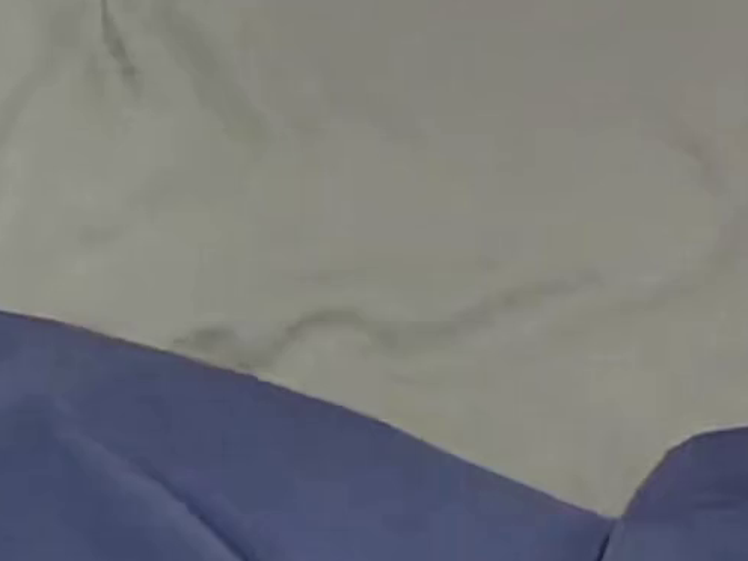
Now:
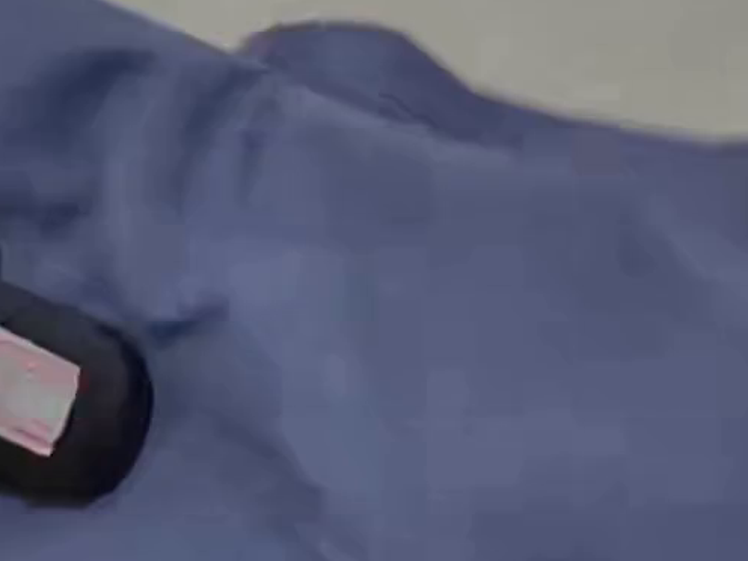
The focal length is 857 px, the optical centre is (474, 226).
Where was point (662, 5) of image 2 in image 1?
out of view
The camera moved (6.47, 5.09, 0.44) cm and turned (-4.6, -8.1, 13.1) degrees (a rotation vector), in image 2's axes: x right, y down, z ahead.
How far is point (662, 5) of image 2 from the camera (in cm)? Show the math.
In image 1: out of view, so can't triangulate
Depth ≈ 20.8 cm
